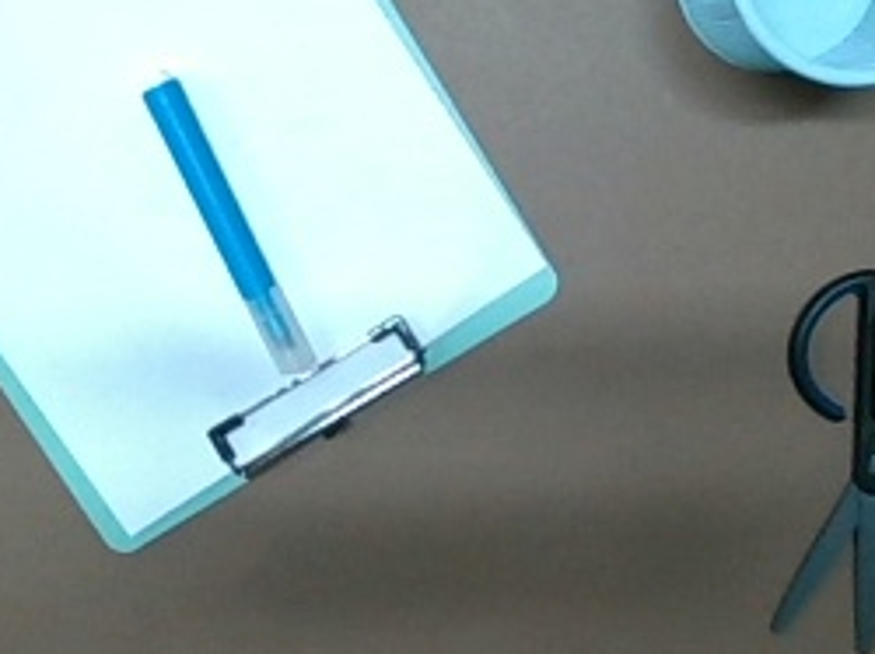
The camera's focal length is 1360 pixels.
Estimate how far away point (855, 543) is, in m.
0.573
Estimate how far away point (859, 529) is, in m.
0.572
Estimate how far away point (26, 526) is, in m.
0.581
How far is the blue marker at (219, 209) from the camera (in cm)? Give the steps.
Actual size ≈ 13.0 cm
Edge pixels: (158, 86), (302, 374)
Apparent size = √((302 - 158)² + (374 - 86)²) = 322 px
Depth = focal length · actual size / apparent size = 1360 · 13.0 / 322 = 54.9 cm
